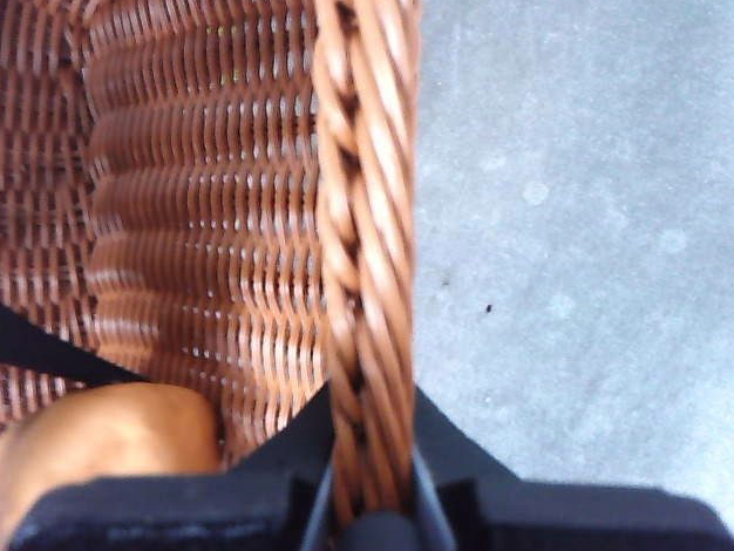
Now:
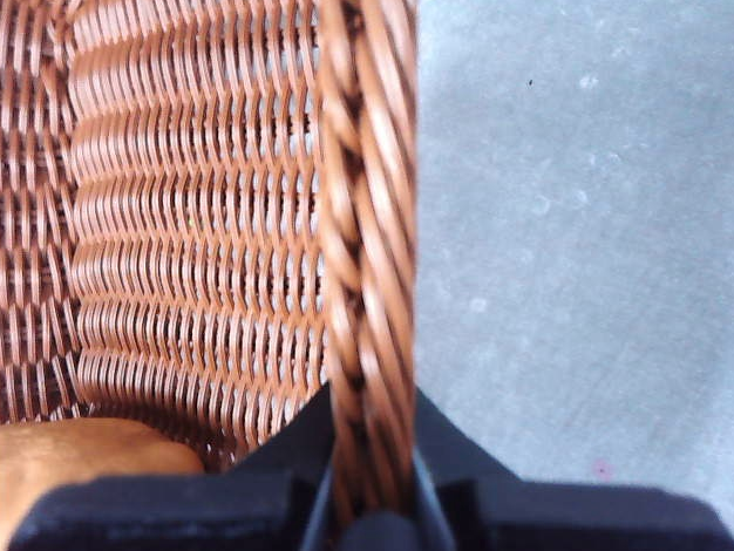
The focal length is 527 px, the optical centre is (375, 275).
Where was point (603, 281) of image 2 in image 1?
out of view
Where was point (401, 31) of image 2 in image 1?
moved
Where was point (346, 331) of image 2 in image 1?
moved
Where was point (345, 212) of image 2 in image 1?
moved
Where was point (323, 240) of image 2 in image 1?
moved
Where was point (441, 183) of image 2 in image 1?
[632, 25]
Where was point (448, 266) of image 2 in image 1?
[628, 174]
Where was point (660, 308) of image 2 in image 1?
out of view
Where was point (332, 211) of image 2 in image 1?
moved
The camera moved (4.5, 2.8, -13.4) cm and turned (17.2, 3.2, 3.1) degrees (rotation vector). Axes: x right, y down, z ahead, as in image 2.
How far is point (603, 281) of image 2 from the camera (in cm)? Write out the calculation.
In image 1: out of view, so can't triangulate
Estimated depth: about 34.8 cm
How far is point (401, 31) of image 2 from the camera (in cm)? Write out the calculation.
In image 1: it moved, so can't triangulate
Estimated depth: about 7.9 cm
